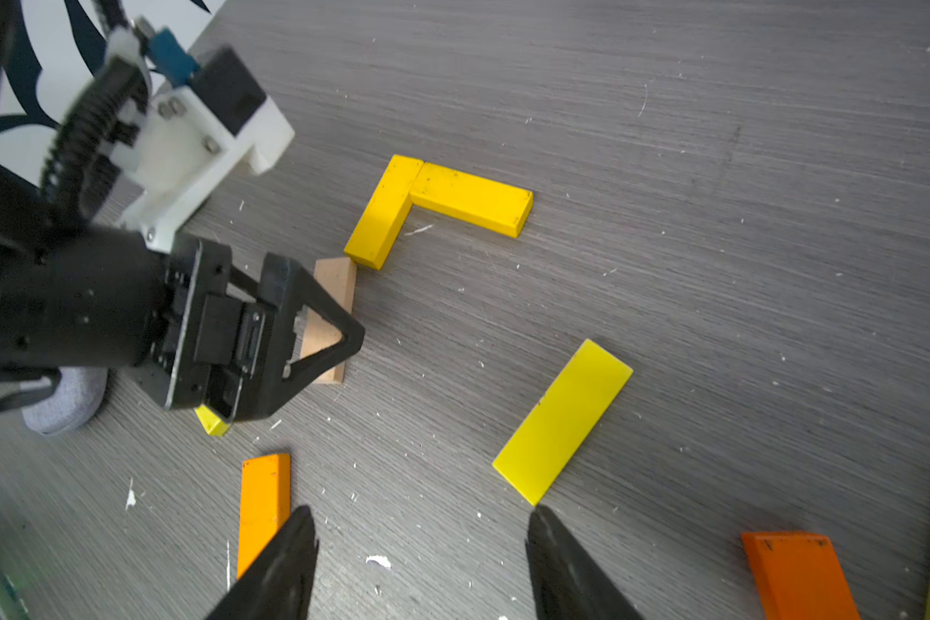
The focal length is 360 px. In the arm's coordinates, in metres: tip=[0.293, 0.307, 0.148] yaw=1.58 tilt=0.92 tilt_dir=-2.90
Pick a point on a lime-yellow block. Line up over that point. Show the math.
Lime-yellow block: at (564, 420)
Going straight down, the gripper lands at: (496, 504)
Error right in the picture ~ 0.041 m
Error up in the picture ~ 0.041 m
Picture right, in the arm's axes = (cos(yaw), sin(yaw)) = (cos(1.58), sin(1.58)) = (-0.009, 1.000)
Picture up, in the arm's axes = (-sin(yaw), cos(yaw)) = (-1.000, -0.009)
Move = error right * picture right + error up * picture up = 0.041 * (-0.009, 1.000) + 0.041 * (-1.000, -0.009) = (-0.041, 0.041) m
Goal = tip + move = (0.293, 0.307) + (-0.041, 0.041) = (0.252, 0.348) m
Distance to move = sqrt((-0.041)**2 + 0.041**2) = 0.058 m
Already lined up (within 0.02 m)? 0.058 >= 0.02, so no
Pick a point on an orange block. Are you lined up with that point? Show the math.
Orange block: at (263, 505)
Going straight down, the gripper lands at: (496, 504)
Error right in the picture ~ -0.147 m
Error up in the picture ~ -0.003 m
Picture right, in the arm's axes = (cos(yaw), sin(yaw)) = (cos(1.58), sin(1.58)) = (-0.009, 1.000)
Picture up, in the arm's axes = (-sin(yaw), cos(yaw)) = (-1.000, -0.009)
Move = error right * picture right + error up * picture up = -0.147 * (-0.009, 1.000) + (-0.003) * (-1.000, -0.009) = (0.004, -0.147) m
Goal = tip + move = (0.293, 0.307) + (0.004, -0.147) = (0.297, 0.160) m
Distance to move = sqrt(0.004**2 + (-0.147)**2) = 0.147 m
Lined up (within 0.02 m)? 0.147 >= 0.02, so no
